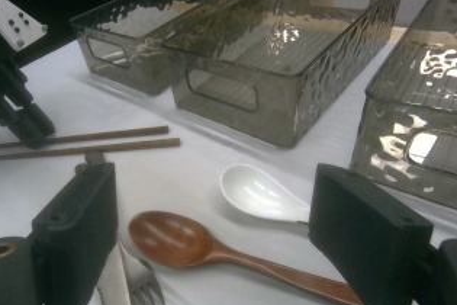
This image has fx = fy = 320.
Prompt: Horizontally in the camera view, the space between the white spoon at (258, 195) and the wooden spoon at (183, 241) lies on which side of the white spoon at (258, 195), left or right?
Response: left

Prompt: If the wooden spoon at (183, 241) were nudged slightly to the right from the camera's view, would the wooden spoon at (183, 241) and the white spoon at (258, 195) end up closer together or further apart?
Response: closer together

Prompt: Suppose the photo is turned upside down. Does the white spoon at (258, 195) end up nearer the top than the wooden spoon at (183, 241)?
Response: no

